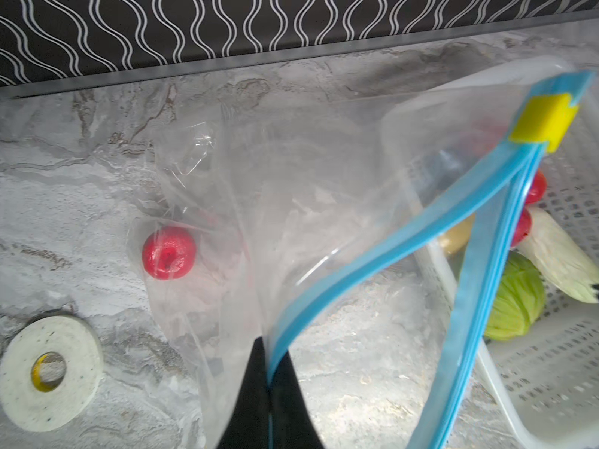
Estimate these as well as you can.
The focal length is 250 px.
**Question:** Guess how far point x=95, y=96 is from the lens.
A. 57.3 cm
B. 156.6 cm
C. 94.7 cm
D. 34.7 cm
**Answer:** D

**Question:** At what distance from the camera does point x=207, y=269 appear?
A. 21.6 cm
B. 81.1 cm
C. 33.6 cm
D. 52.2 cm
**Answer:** C

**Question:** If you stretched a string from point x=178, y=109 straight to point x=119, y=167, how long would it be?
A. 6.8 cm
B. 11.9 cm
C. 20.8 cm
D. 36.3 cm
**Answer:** B

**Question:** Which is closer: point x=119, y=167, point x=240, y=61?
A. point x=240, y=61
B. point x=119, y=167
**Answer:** B

